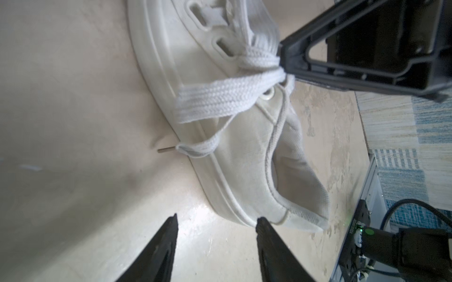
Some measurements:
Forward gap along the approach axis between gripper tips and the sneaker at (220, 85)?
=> 1.0 in
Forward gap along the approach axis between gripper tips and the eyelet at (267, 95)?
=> 1.3 in
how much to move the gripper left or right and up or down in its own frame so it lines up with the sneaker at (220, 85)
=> 0.1 in to the right, then 2.9 in up
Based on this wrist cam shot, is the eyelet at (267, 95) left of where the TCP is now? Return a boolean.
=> false
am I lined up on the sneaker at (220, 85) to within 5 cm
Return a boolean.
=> false
